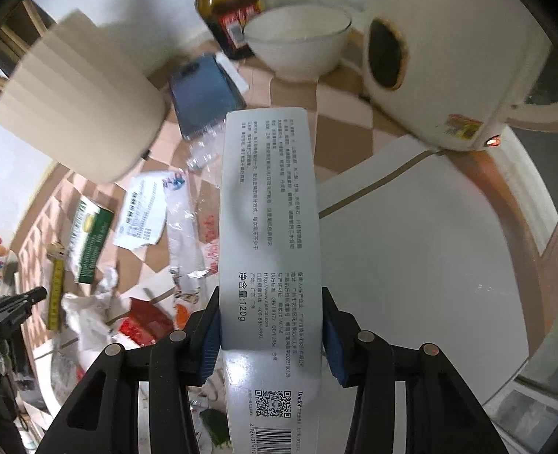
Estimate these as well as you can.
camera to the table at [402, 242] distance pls 0.130 m
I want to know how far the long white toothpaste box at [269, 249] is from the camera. 0.102 m
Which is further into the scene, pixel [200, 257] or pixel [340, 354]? Pixel [200, 257]
